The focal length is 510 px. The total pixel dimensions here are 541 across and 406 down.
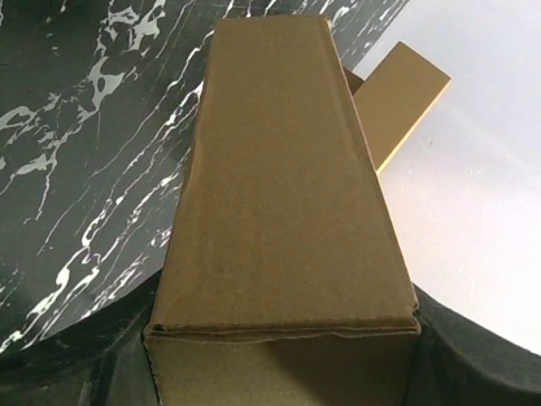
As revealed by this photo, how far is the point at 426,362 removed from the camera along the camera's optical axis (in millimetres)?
90

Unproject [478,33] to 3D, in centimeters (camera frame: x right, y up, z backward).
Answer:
(31.7, 26.0, -76.1)

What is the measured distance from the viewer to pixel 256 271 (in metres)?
0.100

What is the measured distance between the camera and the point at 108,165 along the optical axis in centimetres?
31.1

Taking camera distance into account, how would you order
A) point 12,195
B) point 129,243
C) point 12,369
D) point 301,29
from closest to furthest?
point 12,369 → point 301,29 → point 12,195 → point 129,243

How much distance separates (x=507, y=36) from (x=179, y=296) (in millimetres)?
807

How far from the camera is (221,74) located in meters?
0.168

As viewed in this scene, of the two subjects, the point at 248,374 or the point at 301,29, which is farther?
the point at 301,29

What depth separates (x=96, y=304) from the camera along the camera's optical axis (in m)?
0.479

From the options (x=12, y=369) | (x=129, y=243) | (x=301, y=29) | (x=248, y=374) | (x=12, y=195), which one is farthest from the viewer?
(x=129, y=243)

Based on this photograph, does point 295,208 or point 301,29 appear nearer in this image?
point 295,208

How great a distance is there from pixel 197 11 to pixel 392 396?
232mm

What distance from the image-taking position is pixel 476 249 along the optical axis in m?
0.745

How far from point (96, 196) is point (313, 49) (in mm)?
196

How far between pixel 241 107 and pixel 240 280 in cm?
6.8

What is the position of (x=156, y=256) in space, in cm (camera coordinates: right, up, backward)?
(-11.8, -5.5, -53.3)

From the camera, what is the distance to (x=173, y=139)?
364 mm

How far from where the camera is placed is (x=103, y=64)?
0.238 metres

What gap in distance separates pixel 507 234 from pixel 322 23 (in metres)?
0.643

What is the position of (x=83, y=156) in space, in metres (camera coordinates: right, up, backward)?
(-0.101, 0.025, -0.279)

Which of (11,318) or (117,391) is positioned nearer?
(117,391)

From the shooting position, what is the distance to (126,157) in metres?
0.325

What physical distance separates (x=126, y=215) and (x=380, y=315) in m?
0.326
